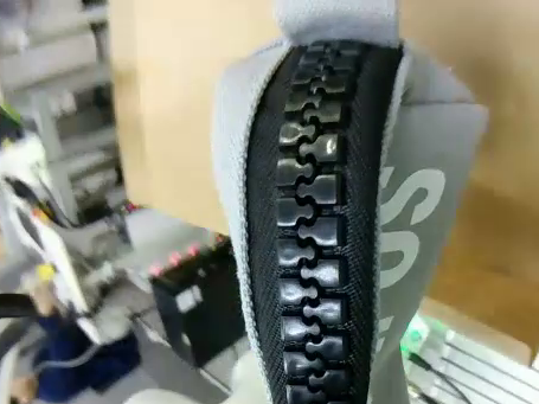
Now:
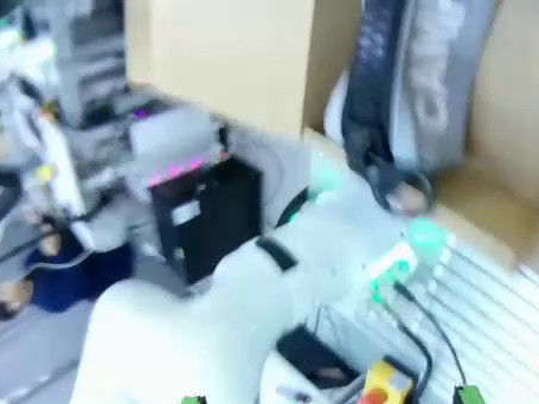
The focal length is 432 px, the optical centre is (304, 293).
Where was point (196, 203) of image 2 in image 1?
[197, 289]
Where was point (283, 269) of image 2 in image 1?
hidden
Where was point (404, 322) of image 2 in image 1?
[423, 391]
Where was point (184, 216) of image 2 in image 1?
[186, 303]
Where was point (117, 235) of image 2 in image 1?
[122, 326]
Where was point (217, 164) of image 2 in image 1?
[214, 249]
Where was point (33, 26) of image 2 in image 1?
[20, 128]
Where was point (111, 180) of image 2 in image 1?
[111, 275]
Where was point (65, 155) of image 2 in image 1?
[63, 255]
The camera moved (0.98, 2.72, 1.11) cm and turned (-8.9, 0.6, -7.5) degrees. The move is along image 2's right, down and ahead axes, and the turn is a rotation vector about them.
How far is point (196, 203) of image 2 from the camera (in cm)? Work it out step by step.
Match in image 1: (197, 289)
Lens distortion: small
Corrected for the turn = (197, 289) rotated by (8.9, -0.6, 7.5) degrees = (196, 207)
Shift in y = 207 - 203 = 4 px, too small to triangulate
Depth: about 184.1 cm
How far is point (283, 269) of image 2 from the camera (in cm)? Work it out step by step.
Match in image 1: hidden, so can't triangulate
Depth: about 47.0 cm
